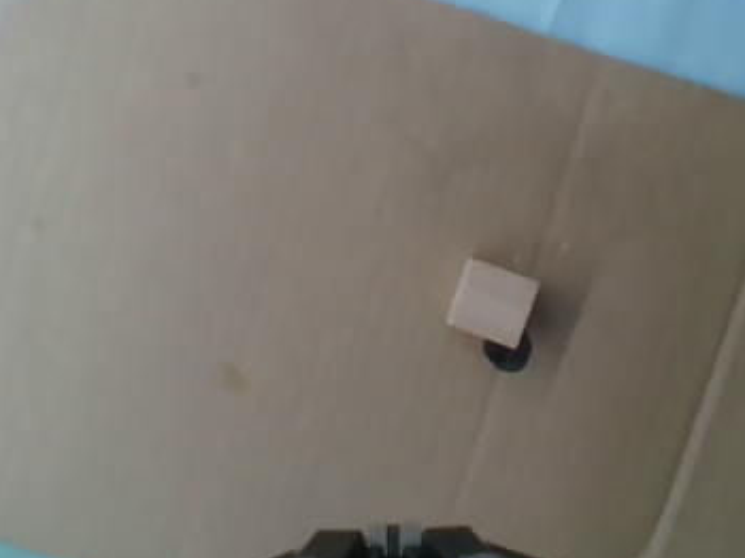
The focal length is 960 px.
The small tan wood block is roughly 3.1 cm across.
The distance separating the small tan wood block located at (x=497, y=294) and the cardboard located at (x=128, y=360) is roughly 16.7 cm.
